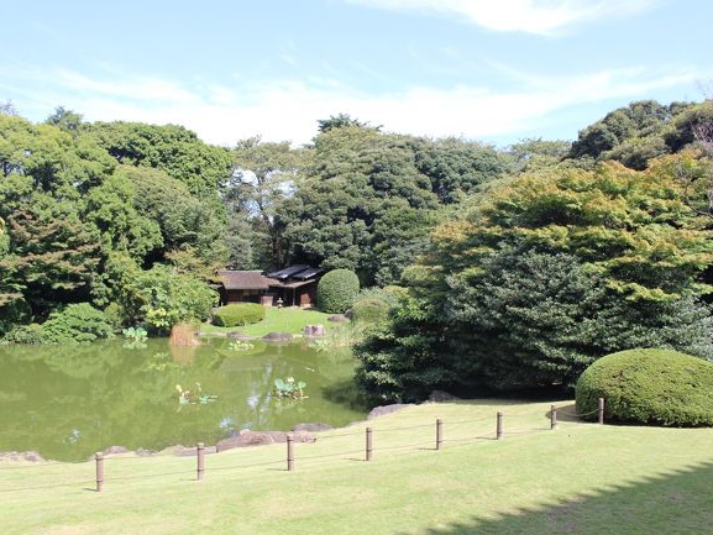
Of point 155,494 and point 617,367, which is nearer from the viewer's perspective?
point 155,494

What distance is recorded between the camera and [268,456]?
34.7ft

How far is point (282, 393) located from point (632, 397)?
1119 cm

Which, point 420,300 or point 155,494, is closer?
point 155,494

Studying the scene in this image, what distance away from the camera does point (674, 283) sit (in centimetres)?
1344

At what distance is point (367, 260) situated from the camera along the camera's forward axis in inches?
1562

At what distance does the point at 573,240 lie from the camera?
46.5ft

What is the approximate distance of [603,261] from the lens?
13733 millimetres

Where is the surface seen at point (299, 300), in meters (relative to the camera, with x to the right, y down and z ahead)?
(-3.96, 2.32, 41.72)

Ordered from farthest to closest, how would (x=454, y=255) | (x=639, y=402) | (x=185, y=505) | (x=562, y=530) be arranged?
(x=454, y=255) → (x=639, y=402) → (x=185, y=505) → (x=562, y=530)

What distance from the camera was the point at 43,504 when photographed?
7590mm

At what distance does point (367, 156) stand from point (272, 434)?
32928mm

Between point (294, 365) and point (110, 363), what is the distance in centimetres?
751

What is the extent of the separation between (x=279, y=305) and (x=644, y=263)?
29775mm

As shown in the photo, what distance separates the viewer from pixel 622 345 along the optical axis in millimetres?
13253

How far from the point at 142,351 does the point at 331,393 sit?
11.9m

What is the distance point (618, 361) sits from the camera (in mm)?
11128

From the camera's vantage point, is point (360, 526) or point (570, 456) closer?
point (360, 526)

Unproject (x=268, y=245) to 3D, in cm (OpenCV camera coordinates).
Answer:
(-709, -180, 4846)

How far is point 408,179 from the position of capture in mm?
41886

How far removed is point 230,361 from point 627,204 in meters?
17.2

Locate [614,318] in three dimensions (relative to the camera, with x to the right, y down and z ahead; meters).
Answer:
(5.75, 1.13, 13.21)

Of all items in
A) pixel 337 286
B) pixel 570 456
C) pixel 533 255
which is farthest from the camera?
pixel 337 286
